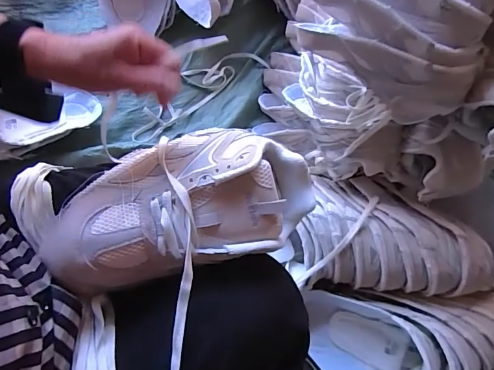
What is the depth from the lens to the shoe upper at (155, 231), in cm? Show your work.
Edges: (42, 240), (309, 174)
Real size across the view: about 26.0 cm
Size in pixels = sqrt((309 - 42)^2 + (240 - 174)^2) = 275 px
Focal length: about 380 px
Depth = focal length * real size / size in pixels = 380 * 26.0 / 275 = 35.9 cm
